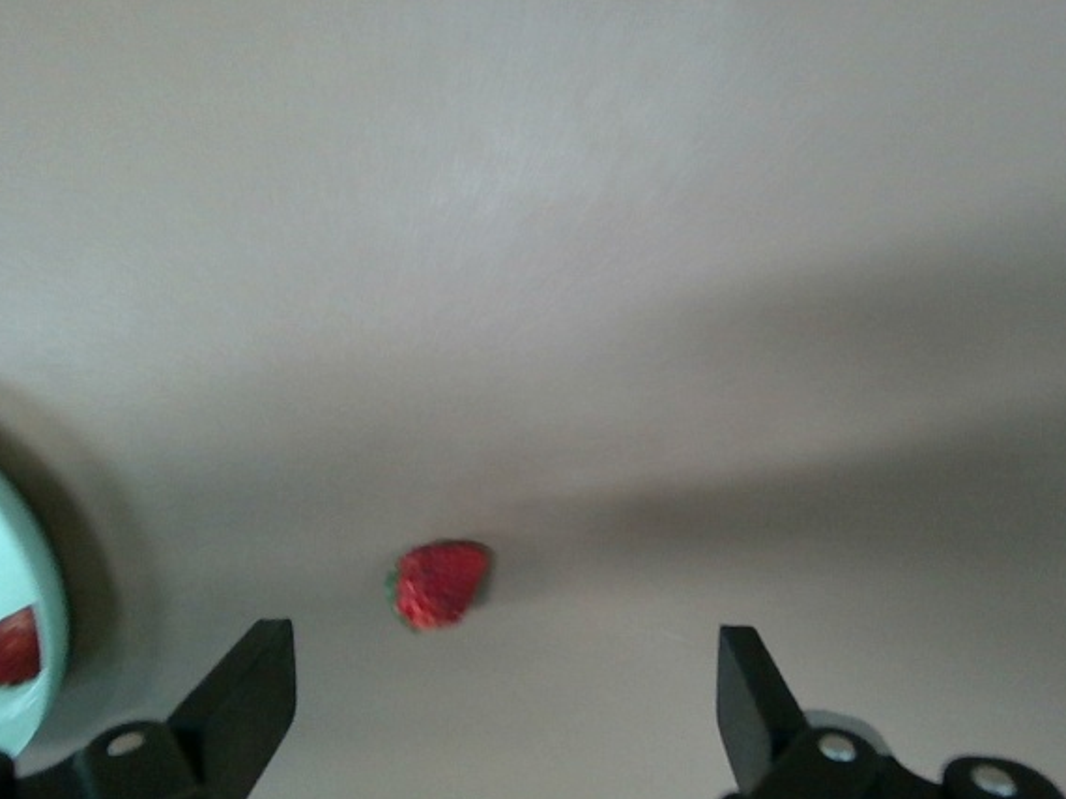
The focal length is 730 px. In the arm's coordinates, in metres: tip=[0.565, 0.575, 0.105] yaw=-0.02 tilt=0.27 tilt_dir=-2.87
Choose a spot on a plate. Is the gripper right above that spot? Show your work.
Plate: pixel (8, 573)
Where the gripper would land: (601, 486)
Error right in the image ≈ -0.284 m
Error up in the image ≈ -0.064 m
Image right, in the arm's axes = (cos(yaw), sin(yaw)) = (cos(-0.02), sin(-0.02)) = (1.000, -0.020)
Image up, in the arm's axes = (-sin(yaw), cos(yaw)) = (0.020, 1.000)
Move = error right × image right + error up × image up = -0.284 × (1.000, -0.020) + (-0.064) × (0.020, 1.000) = (-0.285, -0.058) m
New position = tip + move = (0.565, 0.575) + (-0.285, -0.058) = (0.280, 0.517) m
Distance to move = √((-0.285)² + (-0.058)²) = 0.291 m
Lined up (within 0.02 m)? 0.291 ≥ 0.02, so no
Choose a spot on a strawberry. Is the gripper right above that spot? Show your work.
Strawberry: pixel (432, 582)
Where the gripper would land: (601, 486)
Error right in the image ≈ -0.062 m
Error up in the image ≈ -0.039 m
Image right, in the arm's axes = (cos(yaw), sin(yaw)) = (cos(-0.02), sin(-0.02)) = (1.000, -0.020)
Image up, in the arm's axes = (-sin(yaw), cos(yaw)) = (0.020, 1.000)
Move = error right × image right + error up × image up = -0.062 × (1.000, -0.020) + (-0.039) × (0.020, 1.000) = (-0.063, -0.038) m
New position = tip + move = (0.565, 0.575) + (-0.063, -0.038) = (0.502, 0.537) m
Distance to move = √((-0.063)² + (-0.038)²) = 0.074 m
Lined up (within 0.02 m)? 0.074 ≥ 0.02, so no
